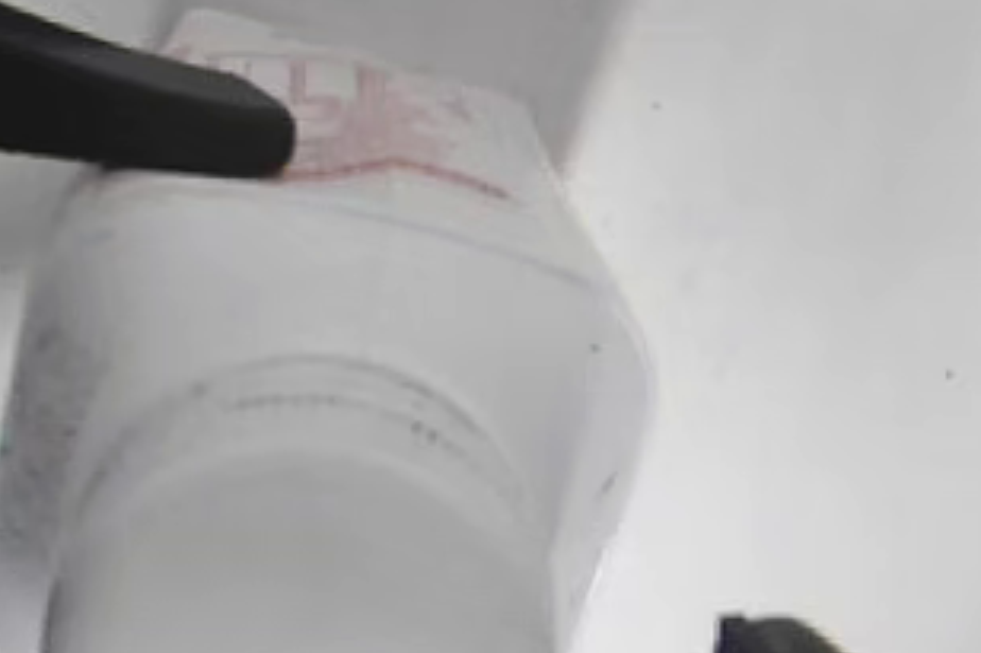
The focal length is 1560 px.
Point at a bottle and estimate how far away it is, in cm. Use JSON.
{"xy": [323, 428], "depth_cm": 11.4}
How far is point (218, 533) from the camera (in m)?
0.11
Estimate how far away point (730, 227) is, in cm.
23.0
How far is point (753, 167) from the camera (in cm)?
22.6
